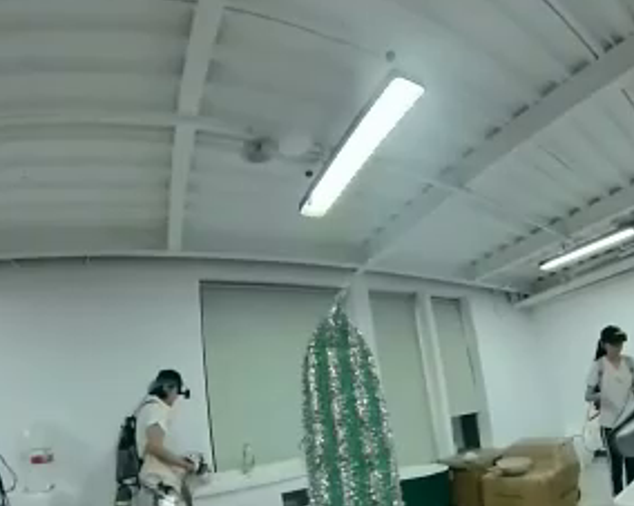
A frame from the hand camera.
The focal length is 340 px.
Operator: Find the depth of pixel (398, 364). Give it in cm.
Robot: 355.0 cm
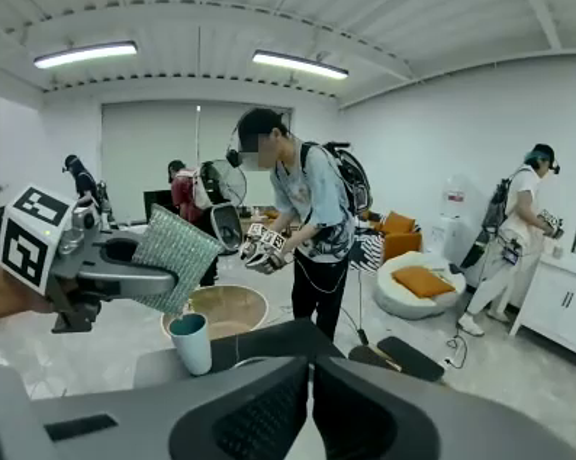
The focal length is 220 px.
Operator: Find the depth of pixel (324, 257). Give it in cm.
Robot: 113.9 cm
